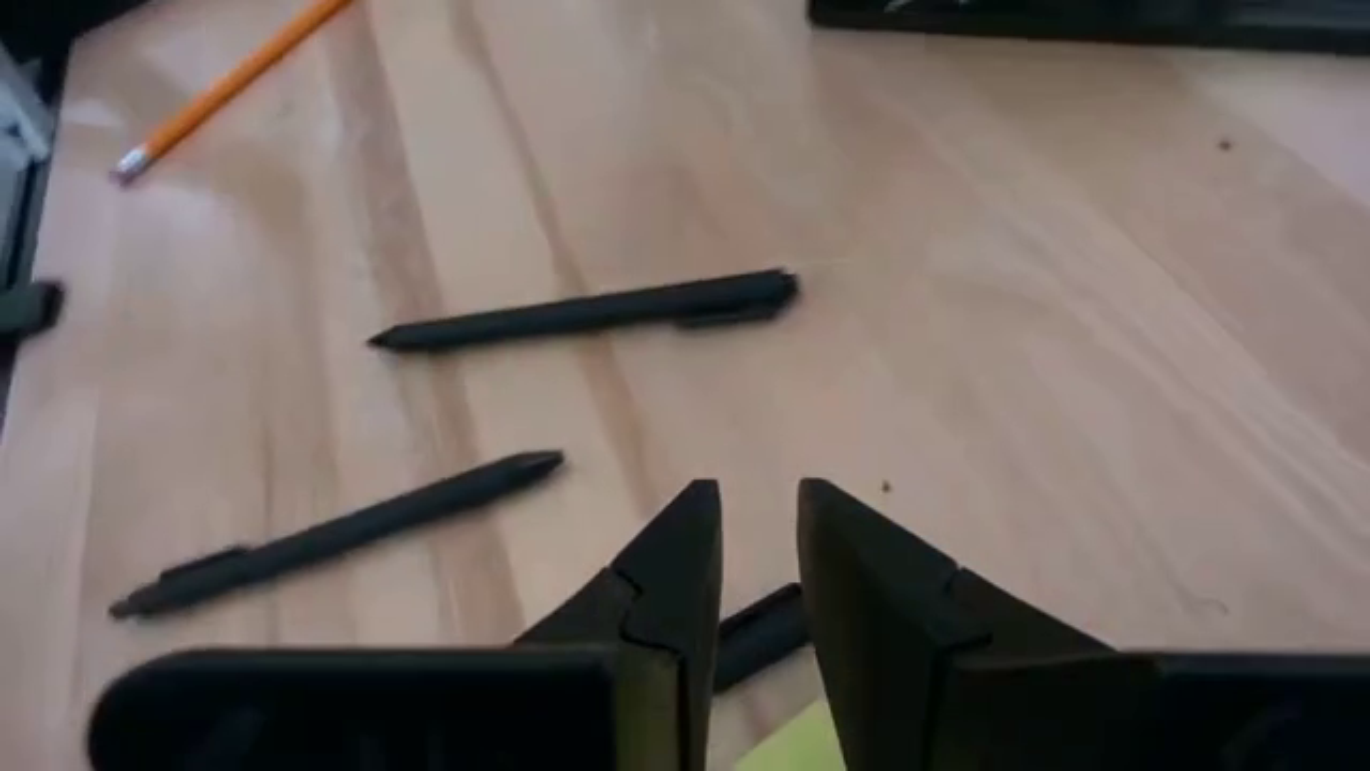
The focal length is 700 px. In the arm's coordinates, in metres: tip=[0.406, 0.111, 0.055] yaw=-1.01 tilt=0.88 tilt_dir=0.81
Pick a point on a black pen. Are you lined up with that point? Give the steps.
Black pen: pixel (754, 635)
Spot straight below the gripper: (812, 589)
Gap right in the picture: about -0.014 m
Gap up in the picture: about -0.010 m
Picture right, in the arm's axes = (cos(yaw), sin(yaw)) = (cos(-1.01), sin(-1.01)) = (0.532, -0.847)
Picture up, in the arm's axes = (-sin(yaw), cos(yaw)) = (0.847, 0.532)
Move = gap right * picture right + gap up * picture up = -0.014 * (0.532, -0.847) + (-0.010) * (0.847, 0.532) = (-0.016, 0.007) m
New position = tip + move = (0.406, 0.111) + (-0.016, 0.007) = (0.390, 0.118) m
Length of the move = sqrt((-0.016)^2 + 0.007^2) = 0.017 m
Lined up (within 0.02 m)? 0.017 < 0.02, so yes
